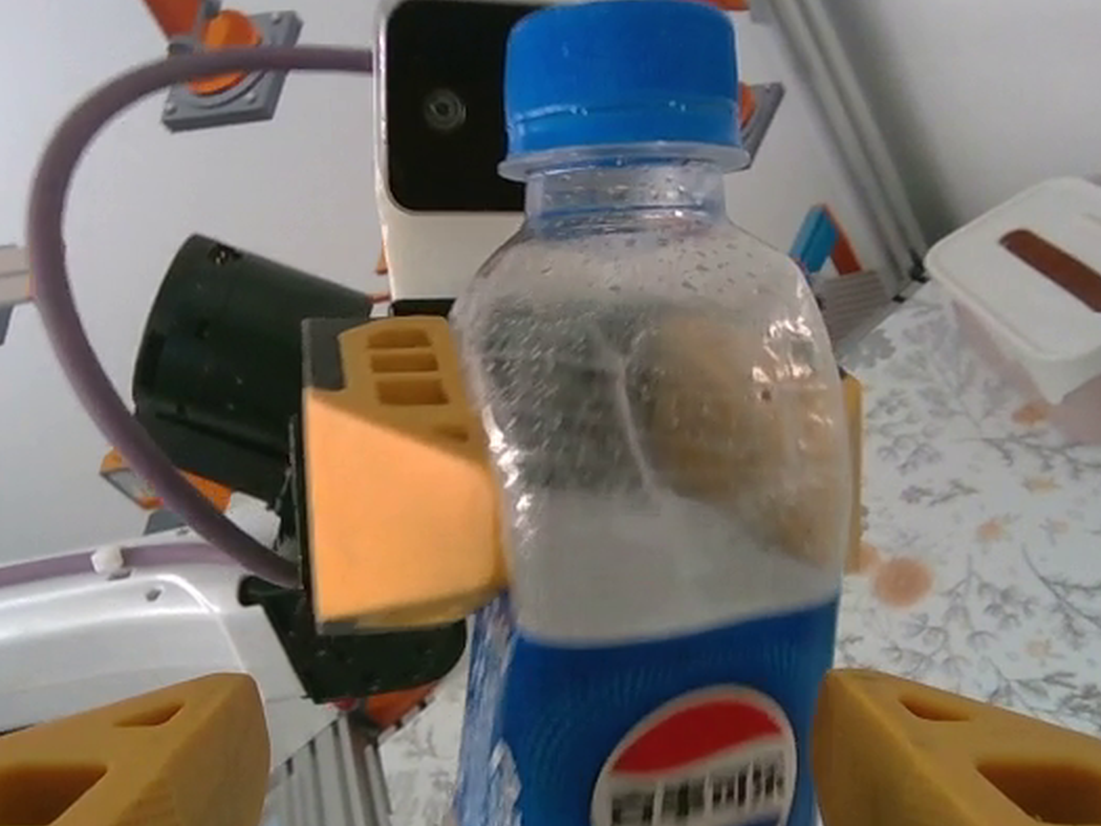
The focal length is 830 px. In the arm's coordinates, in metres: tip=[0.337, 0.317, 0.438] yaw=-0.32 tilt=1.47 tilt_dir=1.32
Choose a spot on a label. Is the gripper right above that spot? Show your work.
Label: pixel (670, 759)
Spot straight below the gripper: (539, 712)
Error right in the picture ≈ 0.009 m
Error up in the picture ≈ -0.003 m
Picture right, in the arm's axes = (cos(yaw), sin(yaw)) = (cos(-0.32), sin(-0.32)) = (0.949, -0.315)
Picture up, in the arm's axes = (-sin(yaw), cos(yaw)) = (0.315, 0.949)
Move = error right * picture right + error up * picture up = 0.009 * (0.949, -0.315) + (-0.003) * (0.315, 0.949) = (0.008, -0.006) m
Target = tip + move = (0.337, 0.317) + (0.008, -0.006) = (0.345, 0.311) m
Distance to move = sqrt(0.008^2 + (-0.006)^2) = 0.010 m
Lined up (within 0.02 m)? 0.010 < 0.02, so yes
